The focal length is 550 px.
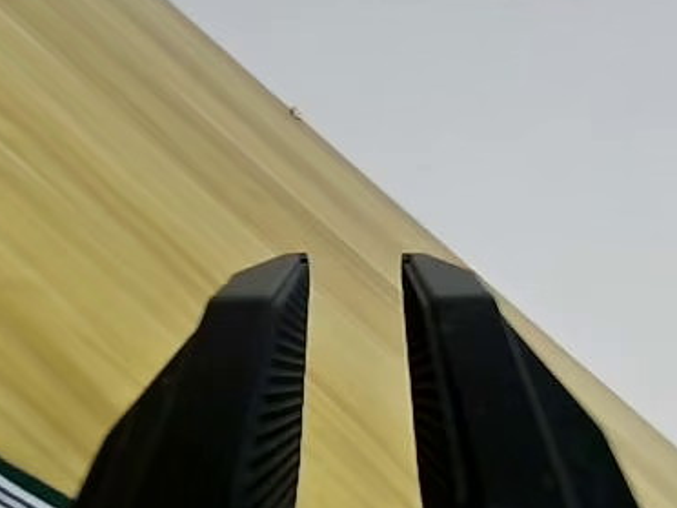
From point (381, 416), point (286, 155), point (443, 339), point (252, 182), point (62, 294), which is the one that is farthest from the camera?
point (286, 155)

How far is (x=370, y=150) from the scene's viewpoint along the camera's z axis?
72.4cm

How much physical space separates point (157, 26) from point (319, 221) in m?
0.337

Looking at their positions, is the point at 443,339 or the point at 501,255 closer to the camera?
the point at 443,339

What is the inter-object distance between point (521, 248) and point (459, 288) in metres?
0.648

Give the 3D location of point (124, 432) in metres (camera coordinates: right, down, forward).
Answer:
(-0.025, 0.021, 0.067)

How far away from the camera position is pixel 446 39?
2.125ft

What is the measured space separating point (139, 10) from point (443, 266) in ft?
2.233

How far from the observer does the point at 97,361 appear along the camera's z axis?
241mm

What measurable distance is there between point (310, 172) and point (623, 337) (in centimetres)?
43.6

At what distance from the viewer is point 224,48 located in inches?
29.67

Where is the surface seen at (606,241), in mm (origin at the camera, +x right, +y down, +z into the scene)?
(323, -16, 654)

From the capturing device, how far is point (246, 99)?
66.5 cm

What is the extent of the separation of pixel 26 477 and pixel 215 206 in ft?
0.817

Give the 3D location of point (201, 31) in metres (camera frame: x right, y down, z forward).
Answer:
(-0.191, -0.310, 0.758)

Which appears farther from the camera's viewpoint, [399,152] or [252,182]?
[399,152]

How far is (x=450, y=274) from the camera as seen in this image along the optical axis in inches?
3.43

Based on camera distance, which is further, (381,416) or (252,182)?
(252,182)

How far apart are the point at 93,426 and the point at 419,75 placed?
0.571 meters

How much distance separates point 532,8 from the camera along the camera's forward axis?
604 millimetres

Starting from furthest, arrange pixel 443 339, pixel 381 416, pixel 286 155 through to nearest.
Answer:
1. pixel 286 155
2. pixel 381 416
3. pixel 443 339

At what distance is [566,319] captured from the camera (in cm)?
70.0

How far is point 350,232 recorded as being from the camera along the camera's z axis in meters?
0.552
